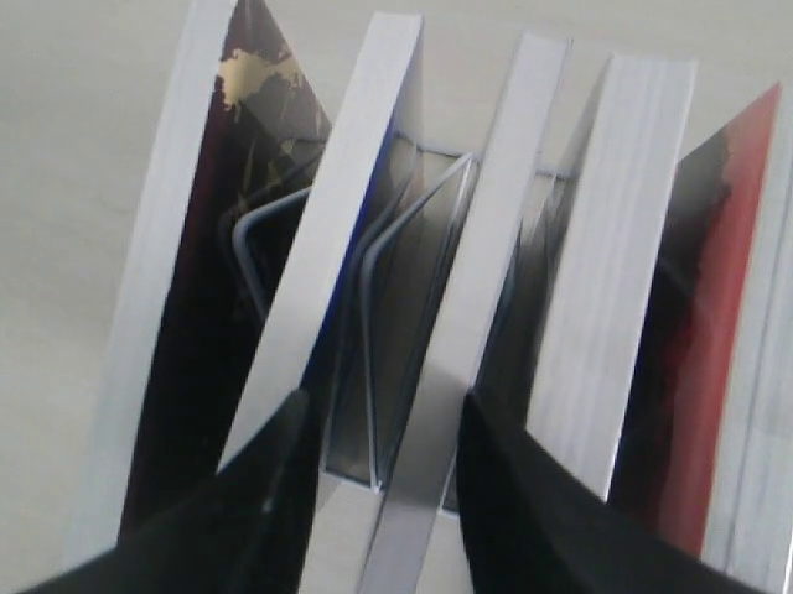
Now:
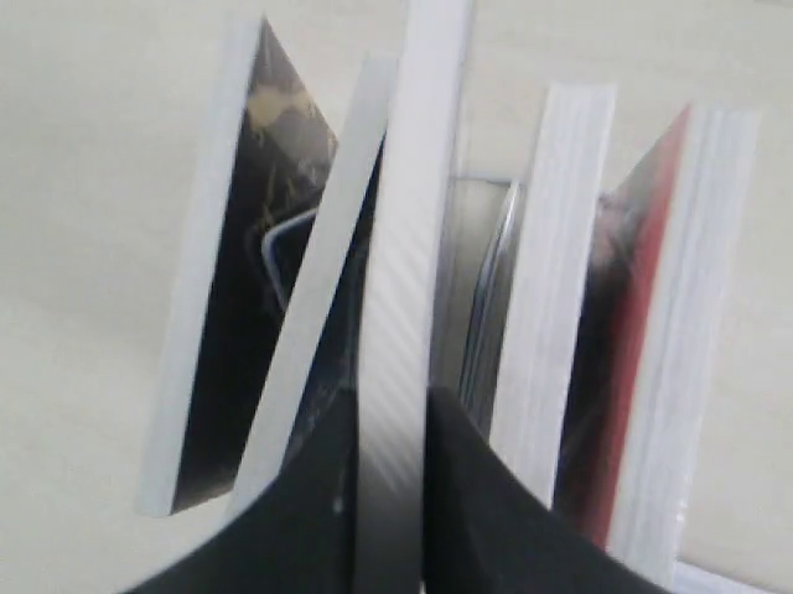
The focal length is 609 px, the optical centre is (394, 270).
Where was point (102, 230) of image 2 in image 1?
[61, 212]
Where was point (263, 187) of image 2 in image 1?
[240, 171]
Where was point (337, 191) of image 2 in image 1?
[333, 178]
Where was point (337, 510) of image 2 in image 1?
on the gripper
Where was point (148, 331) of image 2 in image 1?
[113, 324]
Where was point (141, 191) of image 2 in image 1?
[105, 168]
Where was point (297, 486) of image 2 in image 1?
on the gripper
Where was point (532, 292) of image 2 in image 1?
[587, 314]
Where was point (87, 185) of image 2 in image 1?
[44, 160]
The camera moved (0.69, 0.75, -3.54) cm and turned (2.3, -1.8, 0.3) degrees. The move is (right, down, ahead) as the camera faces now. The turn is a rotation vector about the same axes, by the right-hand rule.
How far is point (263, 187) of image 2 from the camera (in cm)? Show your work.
In image 1: (240, 171)
Lens distortion: small
Without the rotation = (240, 171) rotated by (-2.3, 1.8, -0.3) degrees = (261, 197)
Parallax in y = 197 - 187 = 10 px
Pixels from centre = 197 - 270 = -73 px
Depth = (focal length * move down - pixels from centre * move ahead) / parallax = (609 * 0.75 - (-73) * (-3.54)) / 10 = (456.75 - 258.42) / 10 = 198.33 / 10 = 19.8 cm
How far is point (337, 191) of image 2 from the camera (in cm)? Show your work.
In image 1: (333, 178)
Lens distortion: small
Without the rotation = (333, 178) rotated by (-2.3, 1.8, -0.3) degrees = (352, 203)
Parallax in x = 352 - 337 = 15 px
Pixels from centre = 352 - 394 = -42 px
Depth = (focal length * move right - pixels from centre * move ahead) / parallax = (609 * 0.69 - (-42) * (-3.54)) / 15 = (420.21 - 148.68) / 15 = 271.53 / 15 = 18.1 cm
